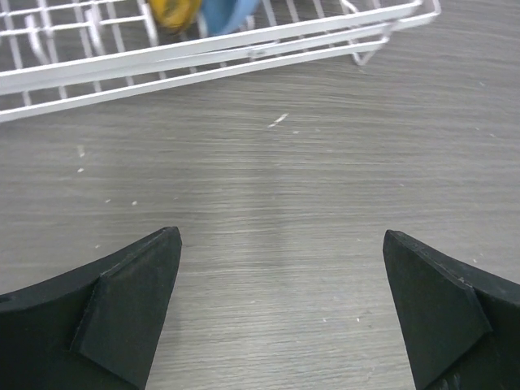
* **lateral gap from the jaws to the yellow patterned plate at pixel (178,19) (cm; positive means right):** -8.2
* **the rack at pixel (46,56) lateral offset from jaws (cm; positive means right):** -19.8
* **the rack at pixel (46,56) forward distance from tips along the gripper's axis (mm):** 196
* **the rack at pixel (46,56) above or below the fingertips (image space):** above
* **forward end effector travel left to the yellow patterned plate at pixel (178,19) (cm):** 20.1
